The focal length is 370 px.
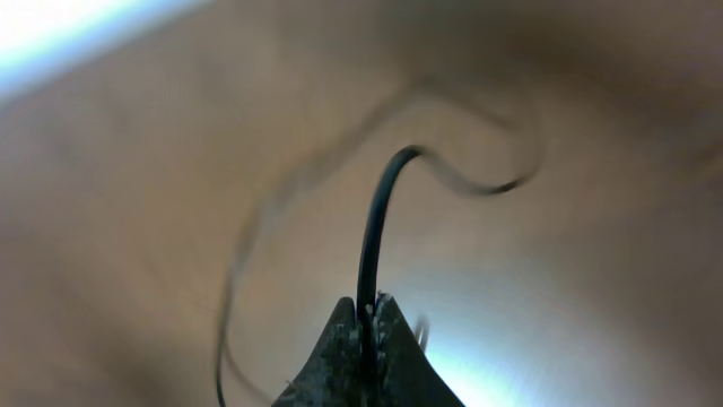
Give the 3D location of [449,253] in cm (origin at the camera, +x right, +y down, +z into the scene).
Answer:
(8.2, 4.7, 33.1)

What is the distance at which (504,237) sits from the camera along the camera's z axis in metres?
0.32

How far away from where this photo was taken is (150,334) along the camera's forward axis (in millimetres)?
393

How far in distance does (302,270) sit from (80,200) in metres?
0.28

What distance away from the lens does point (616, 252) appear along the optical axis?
301 millimetres

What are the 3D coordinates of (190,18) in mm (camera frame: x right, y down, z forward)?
(-186, -203, 403)

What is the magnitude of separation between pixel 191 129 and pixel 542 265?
374 millimetres

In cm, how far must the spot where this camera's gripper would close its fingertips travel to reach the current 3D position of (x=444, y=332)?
25.9

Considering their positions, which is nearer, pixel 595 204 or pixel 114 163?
pixel 595 204

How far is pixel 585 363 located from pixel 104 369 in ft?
1.59

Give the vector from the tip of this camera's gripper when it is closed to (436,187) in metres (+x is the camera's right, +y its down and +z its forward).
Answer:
(0.072, -0.048, 0.242)

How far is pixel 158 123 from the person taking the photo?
405mm

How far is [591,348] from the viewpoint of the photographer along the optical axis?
30.2cm

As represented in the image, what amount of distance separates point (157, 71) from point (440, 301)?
1.278 feet

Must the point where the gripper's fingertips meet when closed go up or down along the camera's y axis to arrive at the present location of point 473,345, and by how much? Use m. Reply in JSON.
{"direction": "down", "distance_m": 0.092}

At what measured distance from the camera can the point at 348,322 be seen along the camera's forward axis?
85 mm

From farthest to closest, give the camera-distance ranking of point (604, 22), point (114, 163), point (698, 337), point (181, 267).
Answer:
point (114, 163) → point (181, 267) → point (604, 22) → point (698, 337)

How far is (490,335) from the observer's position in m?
0.32

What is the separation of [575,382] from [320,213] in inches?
10.44

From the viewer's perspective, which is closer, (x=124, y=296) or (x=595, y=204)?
(x=595, y=204)

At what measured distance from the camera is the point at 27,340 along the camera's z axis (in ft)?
1.41

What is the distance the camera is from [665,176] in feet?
0.97

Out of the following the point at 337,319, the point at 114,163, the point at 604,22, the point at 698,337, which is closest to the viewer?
the point at 337,319

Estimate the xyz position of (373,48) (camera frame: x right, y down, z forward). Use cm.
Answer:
(1.5, -15.0, 35.6)

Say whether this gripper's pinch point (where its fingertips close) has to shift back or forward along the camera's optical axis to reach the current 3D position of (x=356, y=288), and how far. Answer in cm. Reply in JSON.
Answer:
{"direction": "forward", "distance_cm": 25.1}

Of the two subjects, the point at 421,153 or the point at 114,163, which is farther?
the point at 114,163

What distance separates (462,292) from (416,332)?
5.6 centimetres
